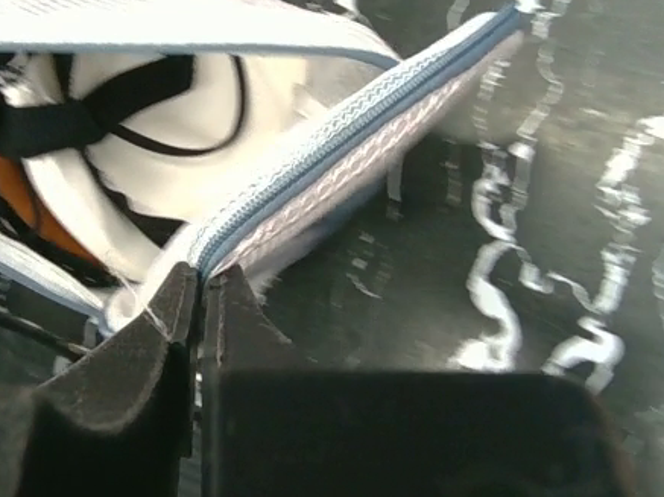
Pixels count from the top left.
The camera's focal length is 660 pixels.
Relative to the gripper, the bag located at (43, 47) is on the left.
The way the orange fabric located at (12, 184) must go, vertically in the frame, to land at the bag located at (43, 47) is up.
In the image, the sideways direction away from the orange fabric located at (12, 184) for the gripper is right.
